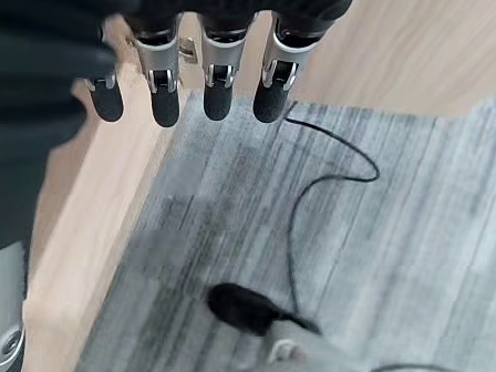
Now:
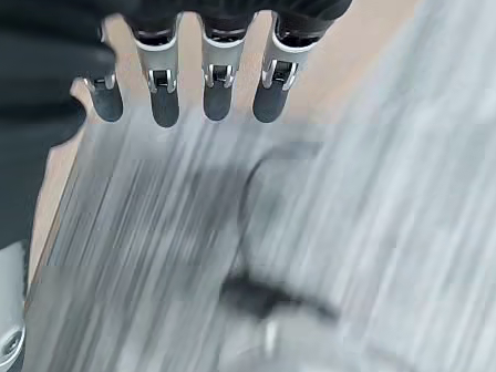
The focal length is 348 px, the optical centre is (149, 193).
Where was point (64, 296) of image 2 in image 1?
[129, 303]
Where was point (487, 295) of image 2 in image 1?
out of view
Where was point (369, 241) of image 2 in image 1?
[459, 242]
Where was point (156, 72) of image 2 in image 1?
on the gripper
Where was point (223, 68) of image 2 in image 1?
on the gripper
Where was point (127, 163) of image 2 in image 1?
[199, 163]
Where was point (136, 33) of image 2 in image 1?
on the gripper
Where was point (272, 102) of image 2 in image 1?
on the gripper
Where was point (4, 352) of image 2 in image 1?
on the gripper
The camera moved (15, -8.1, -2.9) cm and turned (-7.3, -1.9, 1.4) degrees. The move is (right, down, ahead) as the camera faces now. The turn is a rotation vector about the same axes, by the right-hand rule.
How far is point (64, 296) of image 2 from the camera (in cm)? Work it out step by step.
Match in image 1: (129, 303)
Lens distortion: small
Without the rotation = (129, 303) rotated by (7.3, 1.9, -1.4) degrees = (143, 256)
Parallax in x = 143 - 64 = 79 px
Pixels from centre = 143 - 149 = -6 px
Depth = (focal length * move right - pixels from centre * move ahead) / parallax = (348 * 15 - (-6) * (-2.9)) / 79 = (5220 - 17.4) / 79 = 5202.6 / 79 = 65.9 cm
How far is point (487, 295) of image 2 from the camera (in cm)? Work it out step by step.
Match in image 1: out of view, so can't triangulate
Estimated depth ≈ 52.3 cm
